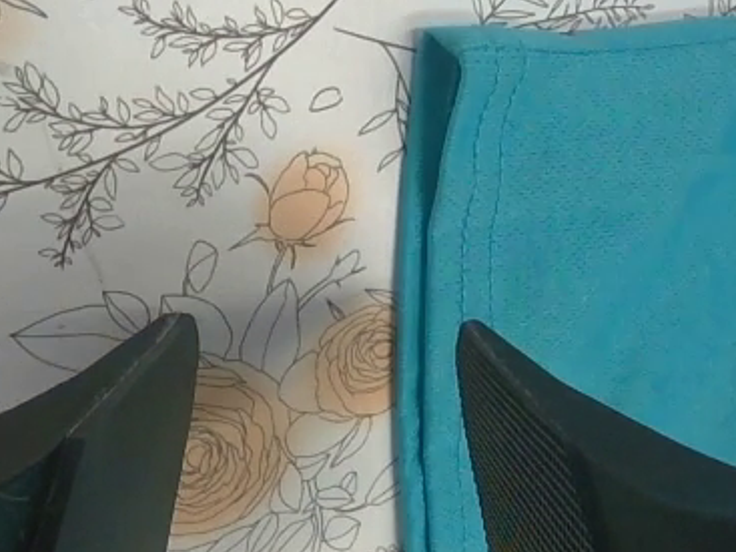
**Which one is more in the foreground, point (133, 127) or point (454, 332)?**
point (133, 127)

**Which one is more in the foreground, point (508, 265) or point (13, 175)?**
point (13, 175)

**Estimate how far from the lens point (604, 37) is.**
16.9 cm

**Work out how far point (241, 484) is from point (604, 37).**
12.3 cm

**I want to know how far point (241, 484) is from the camera.**
16.7 cm

